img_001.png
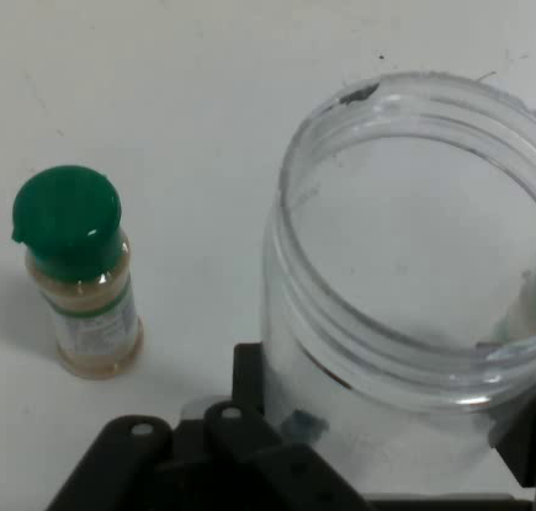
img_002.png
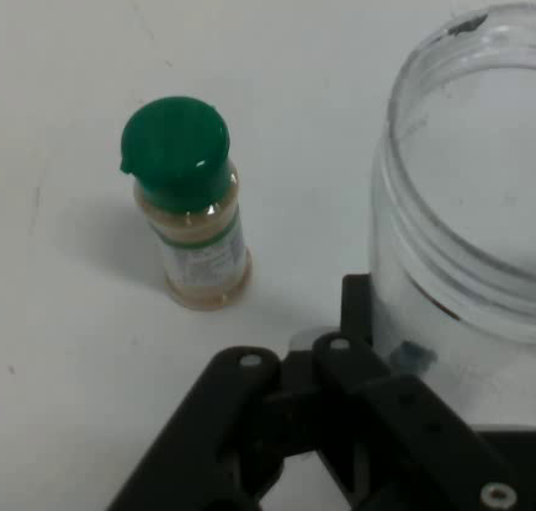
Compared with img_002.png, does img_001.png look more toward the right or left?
right

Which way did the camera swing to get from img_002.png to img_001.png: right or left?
right

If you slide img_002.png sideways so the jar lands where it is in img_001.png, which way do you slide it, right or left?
left

